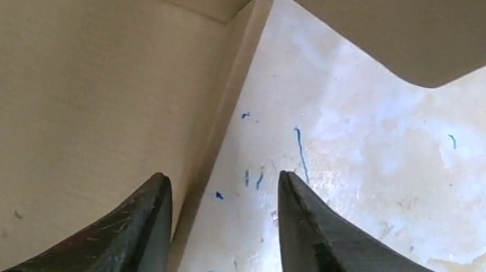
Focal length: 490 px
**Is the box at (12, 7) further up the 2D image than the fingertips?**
Yes.

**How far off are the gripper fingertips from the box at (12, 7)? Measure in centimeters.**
12.2 cm.

